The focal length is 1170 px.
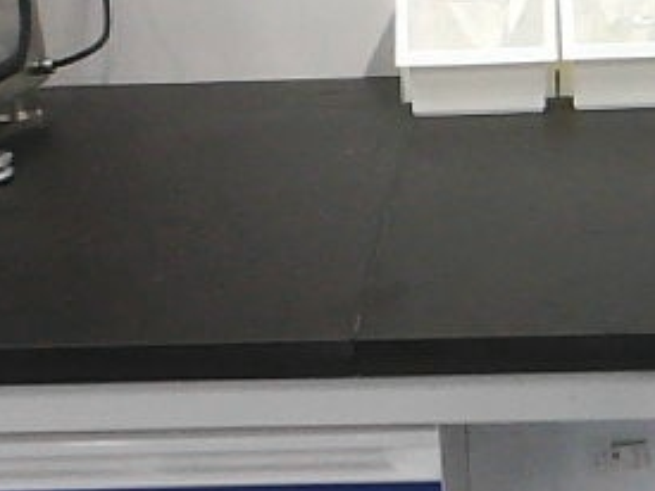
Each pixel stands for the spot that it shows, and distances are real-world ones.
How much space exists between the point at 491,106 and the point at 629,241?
0.39m

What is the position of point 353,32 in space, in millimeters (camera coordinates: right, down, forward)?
(30, -238, 1328)

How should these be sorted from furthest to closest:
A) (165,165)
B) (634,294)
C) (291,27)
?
(291,27) → (165,165) → (634,294)

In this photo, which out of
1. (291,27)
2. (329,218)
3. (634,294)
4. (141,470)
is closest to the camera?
(634,294)

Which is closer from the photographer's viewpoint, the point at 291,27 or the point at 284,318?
the point at 284,318

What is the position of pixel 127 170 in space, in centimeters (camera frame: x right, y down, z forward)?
(-16.7, -6.3, 101.7)

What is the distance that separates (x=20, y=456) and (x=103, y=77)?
2.394 ft

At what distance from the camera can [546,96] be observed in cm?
110.8

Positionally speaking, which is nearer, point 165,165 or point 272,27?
point 165,165

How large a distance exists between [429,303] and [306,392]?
9.0 cm

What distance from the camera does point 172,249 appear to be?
819mm

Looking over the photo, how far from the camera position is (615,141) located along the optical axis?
3.258 ft

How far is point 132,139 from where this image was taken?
1.13 m

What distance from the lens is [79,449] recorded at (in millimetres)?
724

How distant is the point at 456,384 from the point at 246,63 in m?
0.77

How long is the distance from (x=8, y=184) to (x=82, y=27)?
0.41 m

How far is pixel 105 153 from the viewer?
107.8 cm

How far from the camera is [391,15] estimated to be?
51.79 inches

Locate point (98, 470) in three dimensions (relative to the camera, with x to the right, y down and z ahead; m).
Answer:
(-0.138, 0.137, 0.728)

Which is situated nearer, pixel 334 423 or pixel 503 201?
pixel 334 423

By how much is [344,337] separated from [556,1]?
1.875 ft

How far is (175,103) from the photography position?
1.26 metres

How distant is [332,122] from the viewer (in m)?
1.14
